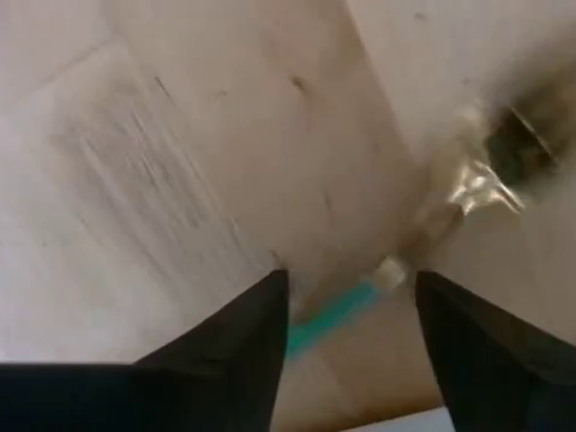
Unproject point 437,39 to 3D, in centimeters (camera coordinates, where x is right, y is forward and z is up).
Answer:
(3.3, 8.2, 3.9)

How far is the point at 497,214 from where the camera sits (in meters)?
0.096

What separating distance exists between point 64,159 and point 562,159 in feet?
0.405

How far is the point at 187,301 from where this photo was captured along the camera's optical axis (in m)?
0.116

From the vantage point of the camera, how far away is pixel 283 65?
0.088m

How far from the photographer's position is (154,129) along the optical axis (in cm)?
9.7

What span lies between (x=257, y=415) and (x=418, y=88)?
0.076 m

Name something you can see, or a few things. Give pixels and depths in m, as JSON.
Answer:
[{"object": "fork", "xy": [475, 191], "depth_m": 0.094}, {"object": "green handle", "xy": [330, 318], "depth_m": 0.113}]

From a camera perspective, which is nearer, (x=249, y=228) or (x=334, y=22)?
(x=334, y=22)

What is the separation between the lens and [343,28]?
84mm

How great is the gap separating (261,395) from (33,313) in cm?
8.8

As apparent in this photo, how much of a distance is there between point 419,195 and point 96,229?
87 millimetres

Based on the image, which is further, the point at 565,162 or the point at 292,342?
the point at 292,342

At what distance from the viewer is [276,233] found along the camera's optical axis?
0.104 metres

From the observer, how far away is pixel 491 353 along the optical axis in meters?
0.067

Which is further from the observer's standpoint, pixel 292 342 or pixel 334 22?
pixel 292 342

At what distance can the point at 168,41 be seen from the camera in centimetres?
8.9

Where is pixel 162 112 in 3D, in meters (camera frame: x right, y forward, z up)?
(-0.030, 0.096, 0.025)
